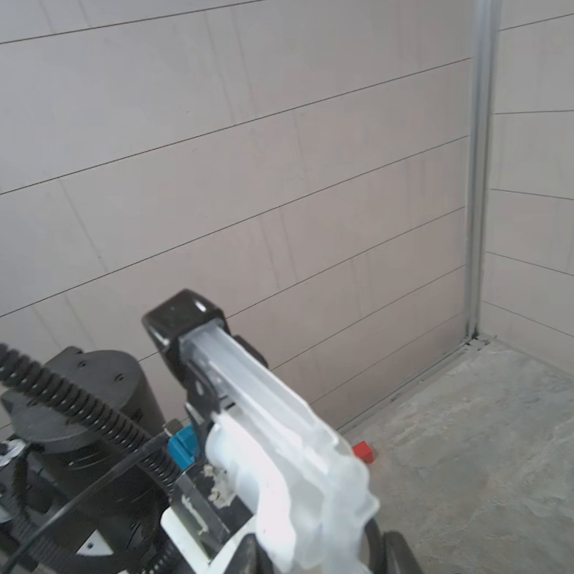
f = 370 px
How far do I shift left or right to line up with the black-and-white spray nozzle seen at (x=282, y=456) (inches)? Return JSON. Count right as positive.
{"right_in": -0.3}
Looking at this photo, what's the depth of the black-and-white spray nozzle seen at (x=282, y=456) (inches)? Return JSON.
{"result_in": 3.2}
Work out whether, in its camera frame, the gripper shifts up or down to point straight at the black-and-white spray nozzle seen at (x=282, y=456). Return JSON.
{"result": "up"}
